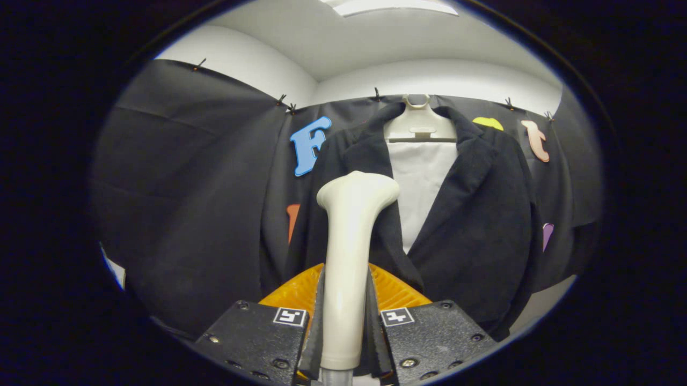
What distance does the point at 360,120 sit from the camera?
33.21 inches

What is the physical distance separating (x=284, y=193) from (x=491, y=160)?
2.812 feet

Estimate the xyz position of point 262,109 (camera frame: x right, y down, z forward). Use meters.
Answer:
(-0.512, -0.585, 0.815)

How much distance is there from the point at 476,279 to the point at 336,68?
233.8 cm

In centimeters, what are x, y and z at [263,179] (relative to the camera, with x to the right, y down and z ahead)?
(-45.4, -9.3, 84.1)

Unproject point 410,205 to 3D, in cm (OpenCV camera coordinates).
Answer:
(8.7, 1.7, 23.1)

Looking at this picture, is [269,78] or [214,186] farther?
[269,78]

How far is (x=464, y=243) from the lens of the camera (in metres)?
0.181

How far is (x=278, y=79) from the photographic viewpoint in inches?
49.78

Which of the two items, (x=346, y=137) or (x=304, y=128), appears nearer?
(x=346, y=137)

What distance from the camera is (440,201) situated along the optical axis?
20.3 centimetres

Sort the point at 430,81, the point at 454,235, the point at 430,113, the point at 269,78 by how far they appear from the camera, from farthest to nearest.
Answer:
the point at 269,78 → the point at 430,81 → the point at 430,113 → the point at 454,235

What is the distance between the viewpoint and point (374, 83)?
1251 millimetres

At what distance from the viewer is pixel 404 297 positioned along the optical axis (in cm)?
8.2

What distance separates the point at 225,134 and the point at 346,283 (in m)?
0.878

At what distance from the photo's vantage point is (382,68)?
1.267m

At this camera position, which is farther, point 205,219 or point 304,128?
point 304,128

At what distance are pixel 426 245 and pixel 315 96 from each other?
82.93 inches

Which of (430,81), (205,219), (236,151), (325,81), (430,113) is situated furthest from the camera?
(325,81)

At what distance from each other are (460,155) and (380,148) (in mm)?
128

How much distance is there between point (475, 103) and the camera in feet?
1.947

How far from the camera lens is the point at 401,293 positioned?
0.289 feet

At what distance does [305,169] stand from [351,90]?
1.196m
